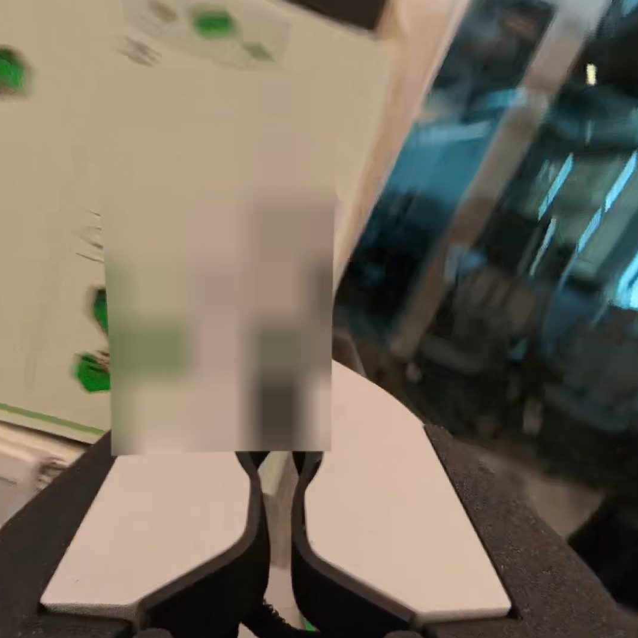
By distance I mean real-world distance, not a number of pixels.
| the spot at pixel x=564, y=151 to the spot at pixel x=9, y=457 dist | 438.2 cm. |
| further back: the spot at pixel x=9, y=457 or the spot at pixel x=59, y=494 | The spot at pixel x=9, y=457. |
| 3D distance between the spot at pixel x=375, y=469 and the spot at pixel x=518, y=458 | 326.6 cm. |
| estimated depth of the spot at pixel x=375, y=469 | 8.3 cm. |
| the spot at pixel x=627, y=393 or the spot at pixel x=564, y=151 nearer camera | The spot at pixel x=627, y=393. |
